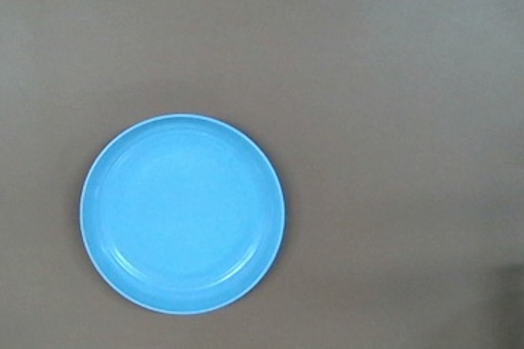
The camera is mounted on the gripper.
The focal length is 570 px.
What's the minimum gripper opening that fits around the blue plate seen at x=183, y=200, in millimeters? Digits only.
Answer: 196
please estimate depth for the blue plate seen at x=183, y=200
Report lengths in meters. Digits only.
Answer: 0.558
